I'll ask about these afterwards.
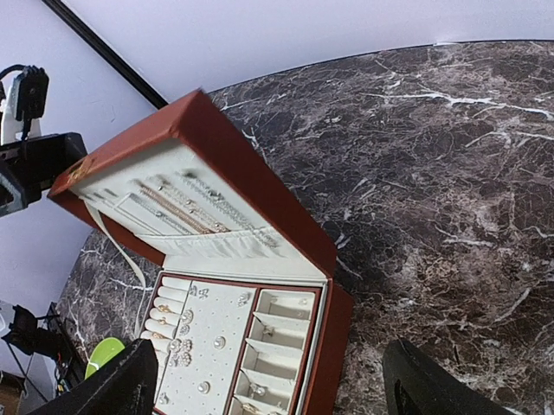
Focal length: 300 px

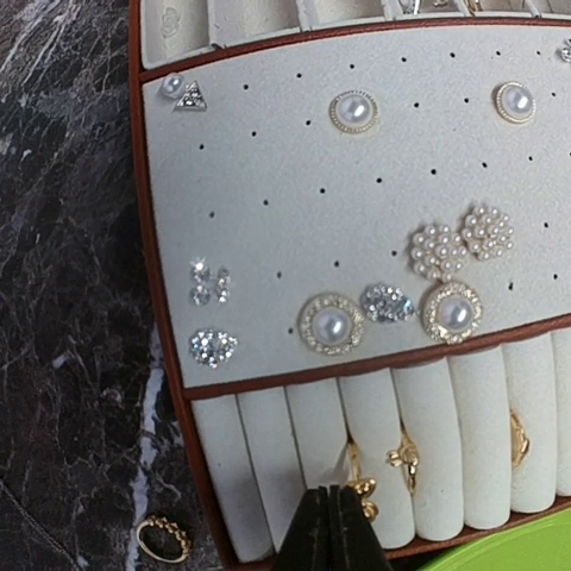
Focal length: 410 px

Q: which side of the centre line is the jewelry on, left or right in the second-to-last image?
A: left
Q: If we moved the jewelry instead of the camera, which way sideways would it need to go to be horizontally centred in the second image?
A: left
